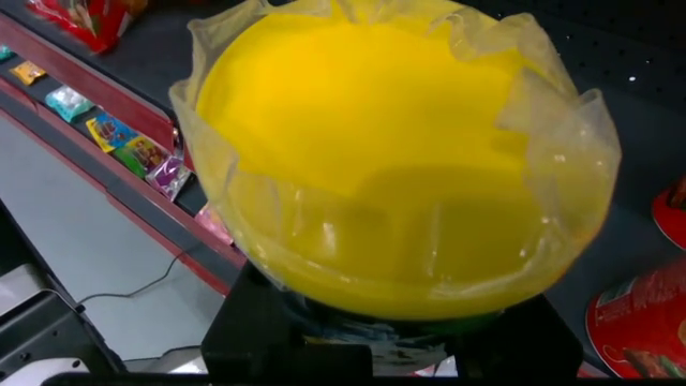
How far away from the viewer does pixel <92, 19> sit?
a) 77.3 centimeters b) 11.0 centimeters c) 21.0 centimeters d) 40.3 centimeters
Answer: d
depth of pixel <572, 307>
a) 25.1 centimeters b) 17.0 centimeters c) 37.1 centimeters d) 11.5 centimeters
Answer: a
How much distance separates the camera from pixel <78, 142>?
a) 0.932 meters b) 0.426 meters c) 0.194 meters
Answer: a
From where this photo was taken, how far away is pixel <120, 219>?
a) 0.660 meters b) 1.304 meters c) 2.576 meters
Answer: b
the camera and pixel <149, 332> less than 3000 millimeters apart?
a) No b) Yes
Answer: b
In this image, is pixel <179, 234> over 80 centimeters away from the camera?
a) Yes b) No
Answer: a
